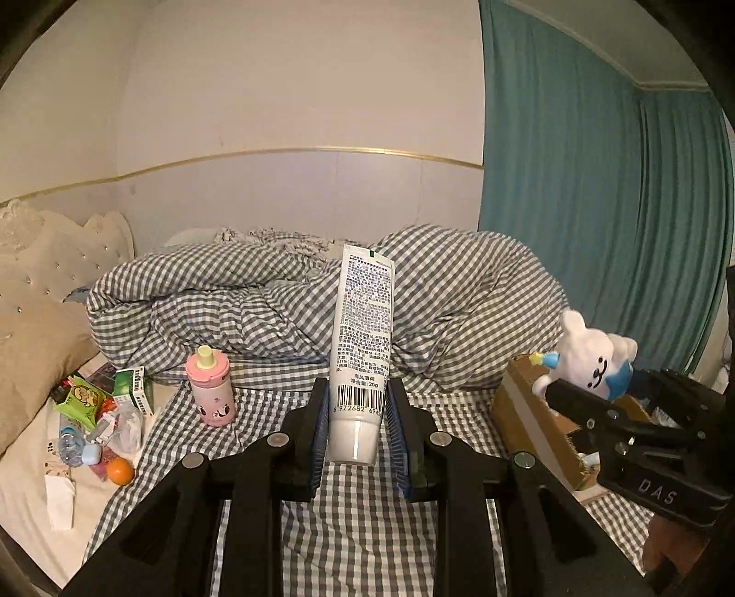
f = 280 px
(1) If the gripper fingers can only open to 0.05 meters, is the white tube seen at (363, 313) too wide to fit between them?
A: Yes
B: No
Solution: B
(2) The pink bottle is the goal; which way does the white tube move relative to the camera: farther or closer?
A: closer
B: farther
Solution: B
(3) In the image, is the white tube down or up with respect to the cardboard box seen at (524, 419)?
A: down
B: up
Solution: B
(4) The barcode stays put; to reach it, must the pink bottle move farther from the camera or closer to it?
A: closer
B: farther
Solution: A
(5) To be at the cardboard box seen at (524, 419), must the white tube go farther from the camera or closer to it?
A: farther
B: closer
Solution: A
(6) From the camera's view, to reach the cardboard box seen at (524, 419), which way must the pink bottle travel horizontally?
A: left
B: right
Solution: B
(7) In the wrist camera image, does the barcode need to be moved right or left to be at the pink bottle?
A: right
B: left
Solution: B
